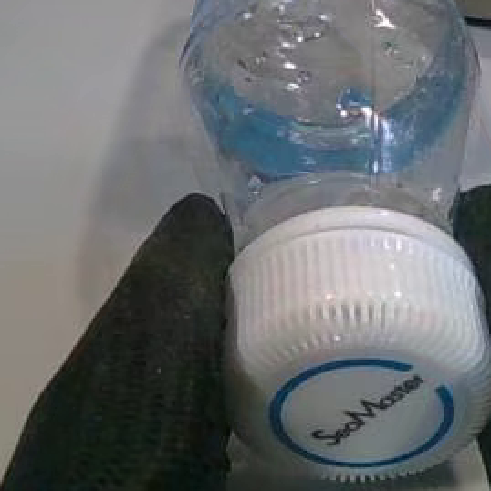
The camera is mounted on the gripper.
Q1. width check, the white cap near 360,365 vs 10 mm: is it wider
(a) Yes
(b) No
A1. (a)

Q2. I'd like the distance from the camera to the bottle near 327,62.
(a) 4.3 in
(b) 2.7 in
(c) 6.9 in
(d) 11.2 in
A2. (a)

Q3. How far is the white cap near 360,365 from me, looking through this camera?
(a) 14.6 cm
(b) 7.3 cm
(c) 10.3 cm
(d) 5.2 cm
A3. (b)

